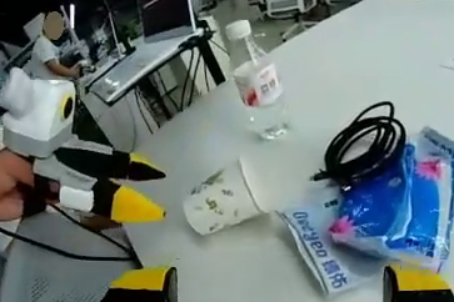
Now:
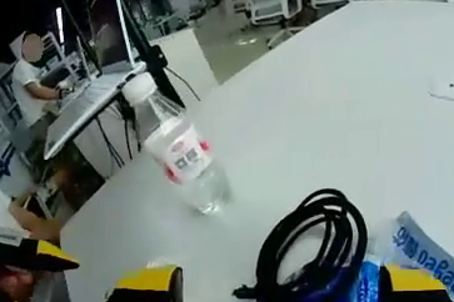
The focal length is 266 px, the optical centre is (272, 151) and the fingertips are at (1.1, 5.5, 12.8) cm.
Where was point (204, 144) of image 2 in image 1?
[278, 78]
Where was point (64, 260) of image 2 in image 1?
[154, 169]
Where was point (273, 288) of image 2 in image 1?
[341, 169]
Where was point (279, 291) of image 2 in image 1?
[350, 165]
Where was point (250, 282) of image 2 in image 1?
[323, 169]
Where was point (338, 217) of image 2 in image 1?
[386, 124]
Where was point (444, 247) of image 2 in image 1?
out of view
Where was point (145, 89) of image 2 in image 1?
[245, 31]
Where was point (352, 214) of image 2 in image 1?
[395, 122]
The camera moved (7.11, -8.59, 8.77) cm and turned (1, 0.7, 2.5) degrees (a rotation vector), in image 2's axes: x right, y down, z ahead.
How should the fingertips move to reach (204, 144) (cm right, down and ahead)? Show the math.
Match in image 1: (278, 78)
Lens distortion: small
With the camera's turn undone = (278, 78) rotated by (-1, -0.7, -2.5) degrees = (272, 83)
Disparity in x = 272 − 204 = 68 px
Pixels from centre = 272 − 272 = 0 px
Depth = (focal length × move right − pixels from centre × move ahead) ÷ disparity = (266 × 7.11 − 0 × 8.77) ÷ 68 = (1891.26 − 0) ÷ 68 = 1891.26 ÷ 68 = 27.8 cm
Right of the camera ≈ -7.3 cm
Down from the camera ≈ -0.8 cm
From the fingertips = (right, down, depth) − fingertips = (-7.3, -0.8, 27.8) − (1.1, 5.5, 12.8) = (-8.4, -6.3, 15.0) cm
Would closing now pinch that exact spot? no
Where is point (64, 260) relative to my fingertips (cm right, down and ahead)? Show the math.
Match in image 1: (154, 169)
Lens distortion: too large to triangulate
Depth by eye ≈ 17.9 cm
Right of the camera ≈ -20.0 cm
Down from the camera ≈ 10.5 cm
From the fingertips = (right, down, depth) − fingertips = (-20.0, 10.5, 17.9) − (1.1, 5.5, 12.8) = (-21.1, 5.0, 5.1) cm
Would closing now pinch that exact spot? no
